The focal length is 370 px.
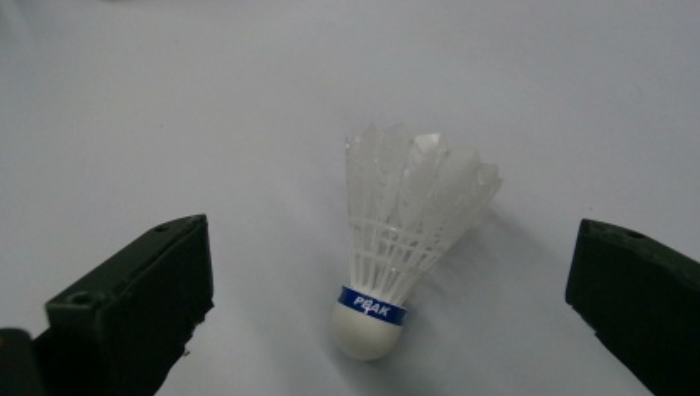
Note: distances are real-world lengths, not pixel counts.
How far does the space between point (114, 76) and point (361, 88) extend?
0.158 meters

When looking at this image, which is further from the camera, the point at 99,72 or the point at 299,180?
the point at 99,72

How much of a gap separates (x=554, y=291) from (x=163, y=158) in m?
0.198

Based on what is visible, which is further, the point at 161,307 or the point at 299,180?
the point at 299,180

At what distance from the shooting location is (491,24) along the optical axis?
0.731ft

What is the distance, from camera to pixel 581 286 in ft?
0.266

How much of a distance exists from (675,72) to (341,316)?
0.213 meters

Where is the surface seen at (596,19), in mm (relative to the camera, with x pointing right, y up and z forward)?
(148, 107, 217)

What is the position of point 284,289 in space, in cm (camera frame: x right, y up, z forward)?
(-2.8, -4.0, 15.8)

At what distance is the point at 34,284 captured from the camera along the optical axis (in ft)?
0.555

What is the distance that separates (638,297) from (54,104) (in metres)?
0.292

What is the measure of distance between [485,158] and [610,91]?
0.079m

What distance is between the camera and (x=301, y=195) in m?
0.178

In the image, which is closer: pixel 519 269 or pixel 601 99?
pixel 519 269

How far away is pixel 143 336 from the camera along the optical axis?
2.51 inches

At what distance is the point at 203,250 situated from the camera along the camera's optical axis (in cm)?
8.4

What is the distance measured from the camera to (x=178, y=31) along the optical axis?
24.7 centimetres

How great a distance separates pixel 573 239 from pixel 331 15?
196mm

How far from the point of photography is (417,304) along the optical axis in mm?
149

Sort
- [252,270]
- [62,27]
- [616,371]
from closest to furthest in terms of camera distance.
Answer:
[616,371] < [252,270] < [62,27]

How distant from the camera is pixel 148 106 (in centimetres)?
21.6

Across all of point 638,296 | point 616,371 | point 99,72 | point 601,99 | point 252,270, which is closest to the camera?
point 638,296

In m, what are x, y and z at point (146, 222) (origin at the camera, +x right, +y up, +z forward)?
(-0.100, -0.012, 0.179)
